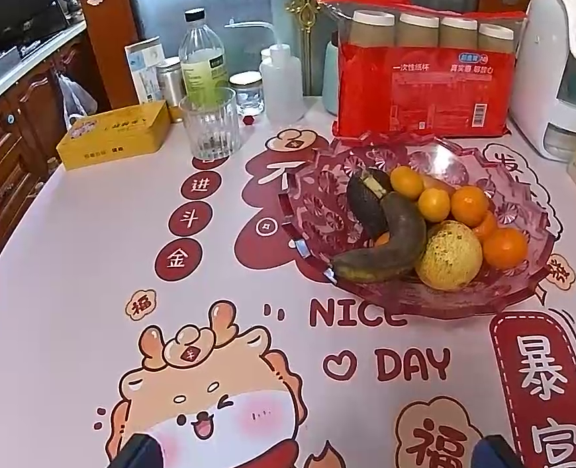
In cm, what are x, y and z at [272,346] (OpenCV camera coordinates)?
(-1.5, 10.1, 35.8)

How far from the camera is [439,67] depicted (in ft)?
1.692

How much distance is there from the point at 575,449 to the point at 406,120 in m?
0.475

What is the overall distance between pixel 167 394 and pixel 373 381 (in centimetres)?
18.3

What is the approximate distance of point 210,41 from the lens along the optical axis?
597mm

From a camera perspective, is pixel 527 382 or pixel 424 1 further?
pixel 424 1

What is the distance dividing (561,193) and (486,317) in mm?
294

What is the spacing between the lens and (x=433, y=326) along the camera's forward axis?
1.186 ft

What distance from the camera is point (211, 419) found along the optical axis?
310 millimetres

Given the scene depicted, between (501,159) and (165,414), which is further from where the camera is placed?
(501,159)

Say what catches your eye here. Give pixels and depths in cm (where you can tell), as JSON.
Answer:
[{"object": "rough-skinned yellow round fruit", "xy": [449, 255], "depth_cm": 34.5}, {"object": "tabletop", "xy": [63, 249], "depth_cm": 48.6}, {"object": "smooth white plastic dispenser", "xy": [536, 52], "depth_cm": 50.5}, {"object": "clear ribbed drinking glass", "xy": [210, 124]}]

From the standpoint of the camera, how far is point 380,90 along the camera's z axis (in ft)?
1.740

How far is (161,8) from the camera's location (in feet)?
2.099

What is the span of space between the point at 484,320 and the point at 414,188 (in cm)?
14.9

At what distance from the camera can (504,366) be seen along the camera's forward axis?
0.324m

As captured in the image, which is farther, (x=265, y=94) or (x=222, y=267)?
(x=265, y=94)

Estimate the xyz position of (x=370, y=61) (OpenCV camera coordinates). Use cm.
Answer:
(10.3, -23.6, 50.4)

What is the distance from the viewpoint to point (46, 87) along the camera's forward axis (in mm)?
1525
